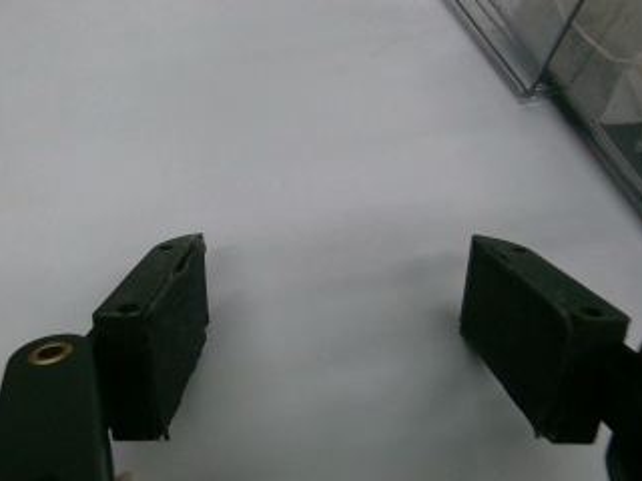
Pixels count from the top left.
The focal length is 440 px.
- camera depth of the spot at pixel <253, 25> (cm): 16.9
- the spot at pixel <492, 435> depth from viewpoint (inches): 3.9
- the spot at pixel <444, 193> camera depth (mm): 131
